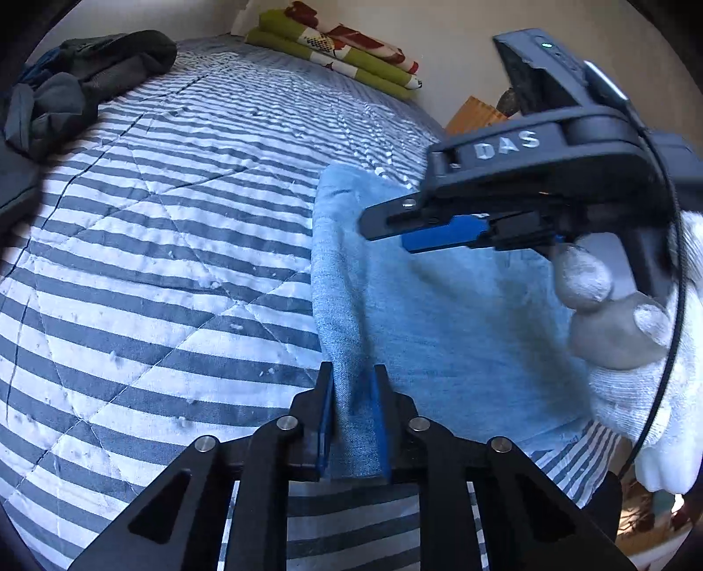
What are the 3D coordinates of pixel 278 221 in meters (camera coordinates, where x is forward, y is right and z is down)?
(0.169, -0.048, -0.049)

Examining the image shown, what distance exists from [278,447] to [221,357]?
0.06 metres

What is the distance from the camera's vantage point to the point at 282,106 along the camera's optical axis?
0.30 m

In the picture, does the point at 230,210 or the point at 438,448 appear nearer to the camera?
the point at 438,448

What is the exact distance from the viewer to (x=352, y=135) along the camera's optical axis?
341mm

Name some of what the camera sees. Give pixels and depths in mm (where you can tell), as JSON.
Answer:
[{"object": "striped quilt", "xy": [167, 246], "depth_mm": 118}, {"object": "white glove", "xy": [632, 334]}, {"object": "folded pants", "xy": [443, 316], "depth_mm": 180}]

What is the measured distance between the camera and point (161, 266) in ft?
0.36

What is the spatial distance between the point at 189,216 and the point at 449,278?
0.622 ft

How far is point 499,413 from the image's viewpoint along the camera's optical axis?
0.15m

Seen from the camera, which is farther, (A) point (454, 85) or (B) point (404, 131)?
(A) point (454, 85)

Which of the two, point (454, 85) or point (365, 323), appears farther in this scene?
point (454, 85)

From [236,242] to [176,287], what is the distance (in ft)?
0.15

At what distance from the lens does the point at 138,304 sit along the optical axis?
0.09m

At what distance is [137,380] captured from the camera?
3.11 inches

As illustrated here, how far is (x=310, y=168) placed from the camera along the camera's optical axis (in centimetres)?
23.0

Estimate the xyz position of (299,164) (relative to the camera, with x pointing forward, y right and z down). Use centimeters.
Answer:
(22.6, -4.8, -12.0)

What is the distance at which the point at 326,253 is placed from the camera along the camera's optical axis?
157 millimetres

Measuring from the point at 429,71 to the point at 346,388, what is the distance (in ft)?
6.24
